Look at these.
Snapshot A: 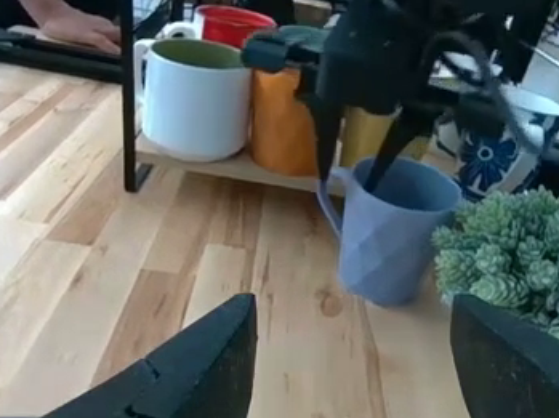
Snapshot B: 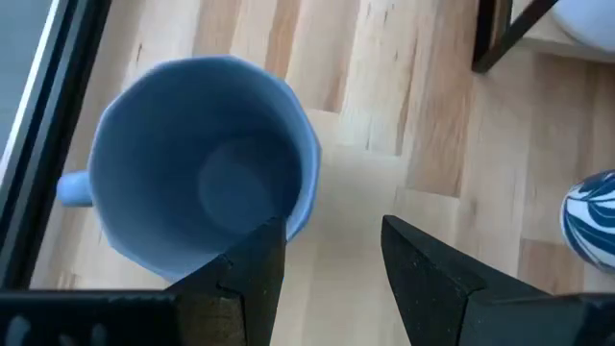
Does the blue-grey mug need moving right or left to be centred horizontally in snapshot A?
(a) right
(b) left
(b) left
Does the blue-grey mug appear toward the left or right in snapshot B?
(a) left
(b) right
(a) left
